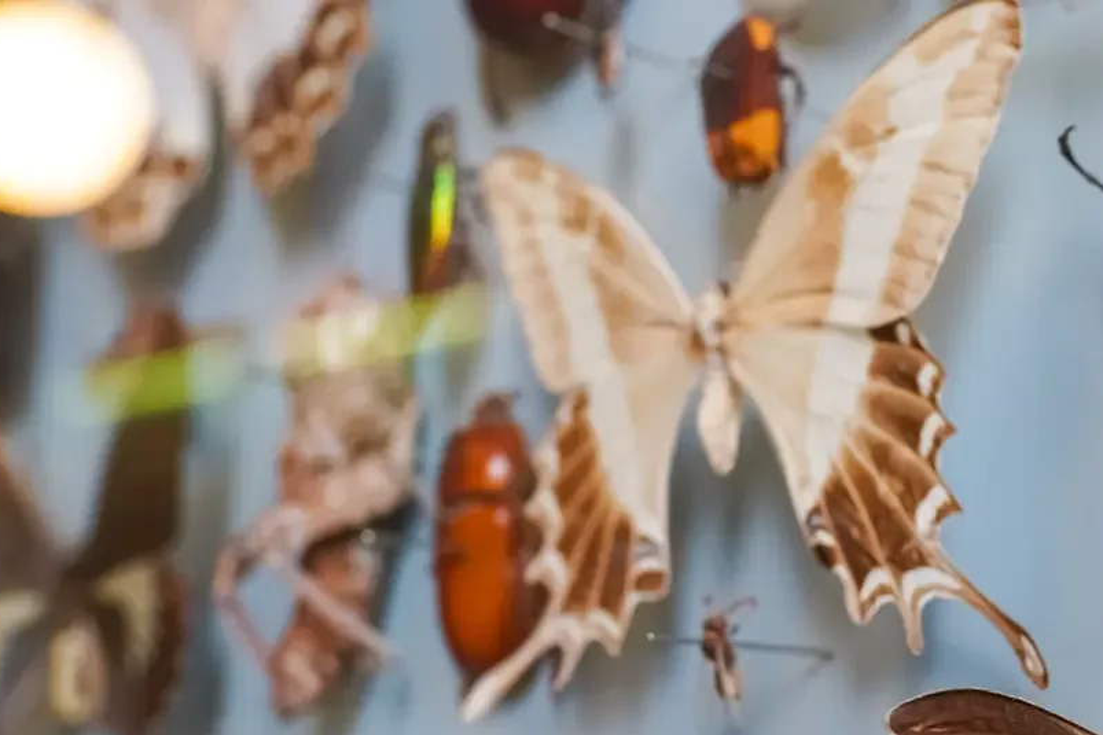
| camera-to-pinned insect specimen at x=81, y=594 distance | 27.1 cm |
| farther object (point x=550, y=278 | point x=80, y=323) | point x=80, y=323 |
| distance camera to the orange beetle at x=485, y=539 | 23.7 cm |
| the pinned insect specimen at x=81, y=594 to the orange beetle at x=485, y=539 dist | 6.9 cm |
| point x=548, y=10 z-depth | 24.4 cm |
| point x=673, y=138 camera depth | 23.7 cm |
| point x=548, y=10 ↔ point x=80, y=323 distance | 8.9 cm |
